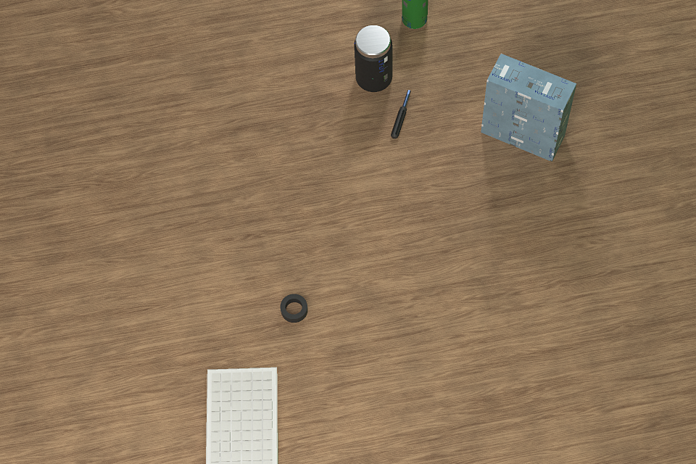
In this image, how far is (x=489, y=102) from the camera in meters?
2.777

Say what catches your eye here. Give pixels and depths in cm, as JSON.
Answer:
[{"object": "box", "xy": [527, 106], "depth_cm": 272.6}]

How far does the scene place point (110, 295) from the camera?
2.774m

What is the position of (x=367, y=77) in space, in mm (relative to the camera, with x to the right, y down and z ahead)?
(38, -308, 2887)

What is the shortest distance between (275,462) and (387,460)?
0.667ft

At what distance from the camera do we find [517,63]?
2.723 m

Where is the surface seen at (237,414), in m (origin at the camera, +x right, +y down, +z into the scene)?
(-0.202, 0.333, 2.650)

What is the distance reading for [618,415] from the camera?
2.647 m

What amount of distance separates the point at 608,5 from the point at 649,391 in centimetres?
84.1

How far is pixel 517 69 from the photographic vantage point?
2717mm

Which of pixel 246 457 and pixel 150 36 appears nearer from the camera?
pixel 246 457

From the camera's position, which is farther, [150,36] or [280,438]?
[150,36]

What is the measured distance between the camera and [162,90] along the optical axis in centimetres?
295.8

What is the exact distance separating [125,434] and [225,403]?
19.2cm

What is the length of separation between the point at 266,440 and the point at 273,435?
0.053 feet

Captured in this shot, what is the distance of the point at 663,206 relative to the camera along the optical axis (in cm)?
281.9

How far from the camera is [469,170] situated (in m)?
2.863

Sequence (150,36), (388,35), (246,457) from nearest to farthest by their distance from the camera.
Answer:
(246,457) < (388,35) < (150,36)
